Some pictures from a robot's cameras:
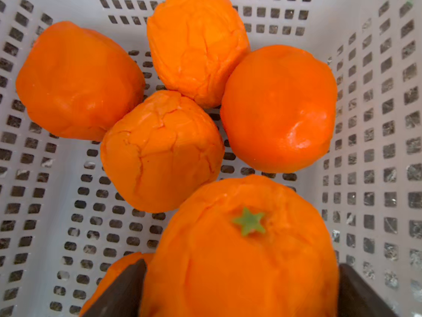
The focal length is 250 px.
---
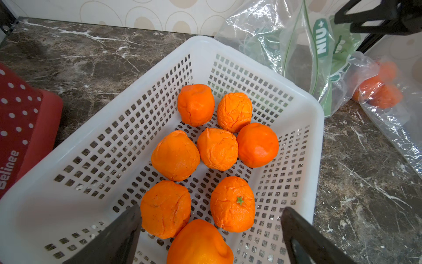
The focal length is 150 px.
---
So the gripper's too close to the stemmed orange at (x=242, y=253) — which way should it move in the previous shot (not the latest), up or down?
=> Down
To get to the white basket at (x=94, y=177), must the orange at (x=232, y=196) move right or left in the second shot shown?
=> Left
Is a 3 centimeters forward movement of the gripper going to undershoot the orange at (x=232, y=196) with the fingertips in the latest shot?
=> Yes
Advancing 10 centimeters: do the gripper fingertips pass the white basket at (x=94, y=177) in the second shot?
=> Yes
